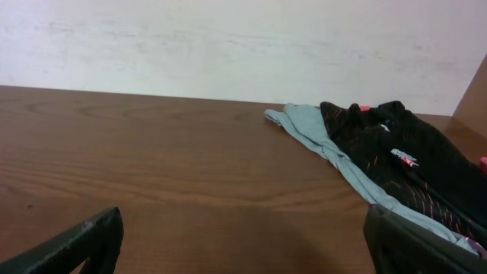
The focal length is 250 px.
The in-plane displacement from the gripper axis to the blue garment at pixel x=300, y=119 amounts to 11.7 cm right and 10.7 cm down.
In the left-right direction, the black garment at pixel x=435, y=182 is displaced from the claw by 27.1 cm right.
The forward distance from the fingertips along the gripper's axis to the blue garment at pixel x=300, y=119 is 40.3 cm.
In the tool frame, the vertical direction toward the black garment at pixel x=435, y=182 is down.
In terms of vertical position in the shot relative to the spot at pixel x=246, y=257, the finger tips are further up.
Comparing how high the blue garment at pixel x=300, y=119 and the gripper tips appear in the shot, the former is higher.
